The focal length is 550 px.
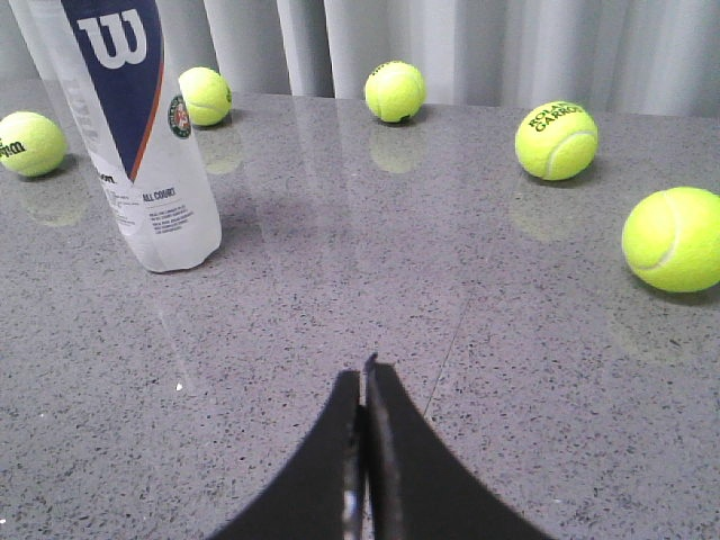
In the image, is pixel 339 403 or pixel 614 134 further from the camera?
pixel 614 134

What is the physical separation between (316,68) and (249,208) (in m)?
0.310

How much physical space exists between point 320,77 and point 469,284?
460 millimetres

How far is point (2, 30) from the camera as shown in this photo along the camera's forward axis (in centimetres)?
90.1

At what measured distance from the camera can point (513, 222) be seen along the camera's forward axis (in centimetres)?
42.9

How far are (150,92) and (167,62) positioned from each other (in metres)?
0.023

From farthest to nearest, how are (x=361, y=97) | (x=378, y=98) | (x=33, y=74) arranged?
(x=33, y=74)
(x=361, y=97)
(x=378, y=98)

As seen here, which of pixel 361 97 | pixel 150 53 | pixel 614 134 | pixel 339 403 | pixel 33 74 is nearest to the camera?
pixel 339 403

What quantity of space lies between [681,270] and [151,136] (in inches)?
12.94

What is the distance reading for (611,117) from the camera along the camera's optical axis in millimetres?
575

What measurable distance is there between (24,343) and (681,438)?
1.287ft

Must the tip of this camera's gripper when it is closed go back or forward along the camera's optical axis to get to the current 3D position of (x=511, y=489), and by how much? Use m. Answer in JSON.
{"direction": "forward", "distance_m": 0.133}

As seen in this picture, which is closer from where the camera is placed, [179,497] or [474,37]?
[179,497]

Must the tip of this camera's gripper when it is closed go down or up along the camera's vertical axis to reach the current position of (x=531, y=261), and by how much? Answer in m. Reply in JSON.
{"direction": "up", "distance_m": 0.030}

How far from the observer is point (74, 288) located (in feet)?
1.368

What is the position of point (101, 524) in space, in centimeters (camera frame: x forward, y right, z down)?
(25.7, -12.1, 12.3)

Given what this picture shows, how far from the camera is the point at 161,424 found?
30.1 centimetres

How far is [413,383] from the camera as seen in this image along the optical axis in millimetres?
307

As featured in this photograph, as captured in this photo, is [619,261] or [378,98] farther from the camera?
[378,98]

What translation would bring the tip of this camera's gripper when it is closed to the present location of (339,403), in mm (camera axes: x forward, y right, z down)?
(-21, -5, -6)

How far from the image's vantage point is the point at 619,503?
0.787ft

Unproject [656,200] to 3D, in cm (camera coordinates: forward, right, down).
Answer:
(33.6, 17.6, -3.5)

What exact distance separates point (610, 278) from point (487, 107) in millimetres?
328

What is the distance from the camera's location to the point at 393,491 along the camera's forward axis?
0.239ft

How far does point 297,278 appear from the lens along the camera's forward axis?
39.8cm

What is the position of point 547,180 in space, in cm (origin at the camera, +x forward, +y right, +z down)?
(47.1, 15.6, -6.6)

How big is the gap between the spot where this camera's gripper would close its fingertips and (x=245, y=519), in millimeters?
53
